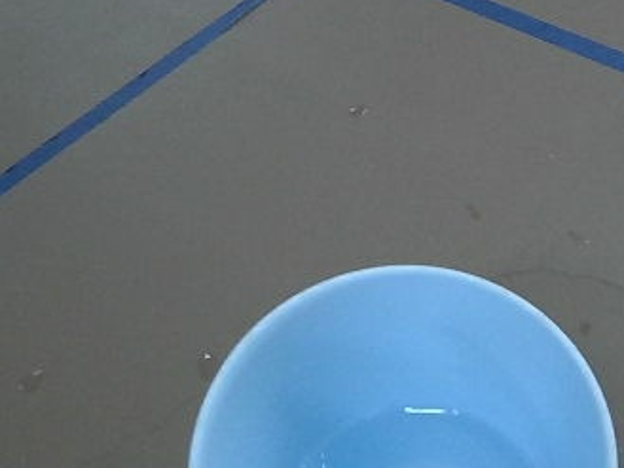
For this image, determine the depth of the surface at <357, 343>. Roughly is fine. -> 0.20 m
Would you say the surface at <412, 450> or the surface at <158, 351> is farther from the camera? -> the surface at <158, 351>
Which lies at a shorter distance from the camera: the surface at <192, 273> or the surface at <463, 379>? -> the surface at <463, 379>
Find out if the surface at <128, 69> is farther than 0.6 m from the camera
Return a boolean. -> false
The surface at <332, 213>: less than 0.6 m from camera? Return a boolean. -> true
